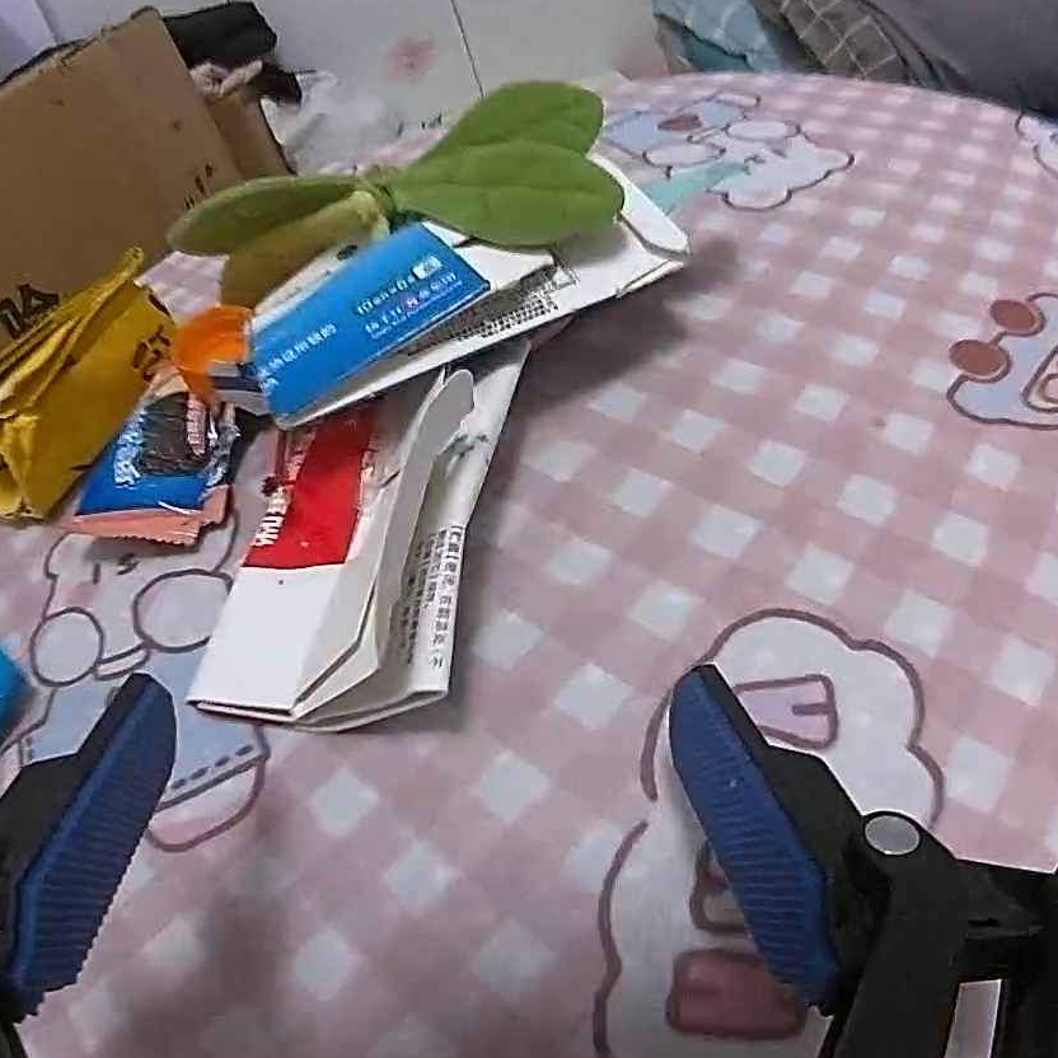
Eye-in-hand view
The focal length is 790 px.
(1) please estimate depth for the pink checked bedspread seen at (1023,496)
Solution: 13.5 cm
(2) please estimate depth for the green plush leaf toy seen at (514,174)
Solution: 19.8 cm
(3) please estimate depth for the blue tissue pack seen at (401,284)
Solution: 18.8 cm
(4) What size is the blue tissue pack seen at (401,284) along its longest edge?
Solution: 5.9 cm
